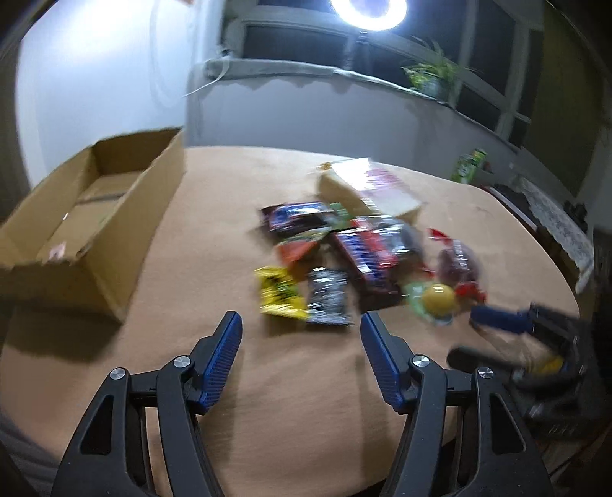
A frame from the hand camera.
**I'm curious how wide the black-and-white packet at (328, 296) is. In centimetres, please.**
Just about 2.6 cm.

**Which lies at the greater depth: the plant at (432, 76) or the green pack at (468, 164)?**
It's the green pack.

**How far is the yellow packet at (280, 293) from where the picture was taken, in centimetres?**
I'd say 15.1 cm.

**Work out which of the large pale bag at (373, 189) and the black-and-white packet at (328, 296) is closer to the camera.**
The black-and-white packet, by the look of it.

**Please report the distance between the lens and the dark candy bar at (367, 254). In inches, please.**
Its depth is about 6.7 in.

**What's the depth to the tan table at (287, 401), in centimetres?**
Estimated at 10.7 cm.

